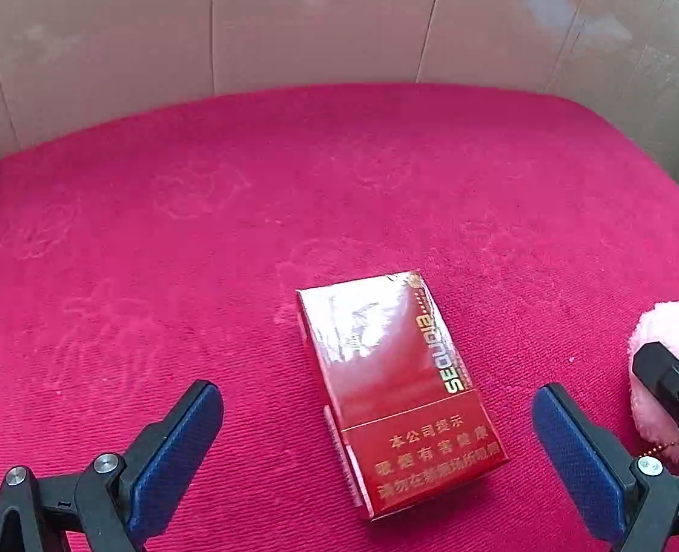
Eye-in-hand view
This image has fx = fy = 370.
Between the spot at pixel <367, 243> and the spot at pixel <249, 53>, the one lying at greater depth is the spot at pixel <249, 53>.
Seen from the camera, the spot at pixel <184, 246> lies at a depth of 18.2 cm.
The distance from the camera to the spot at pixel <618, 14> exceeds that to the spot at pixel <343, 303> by 15.6 cm.
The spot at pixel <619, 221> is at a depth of 23.4 cm.
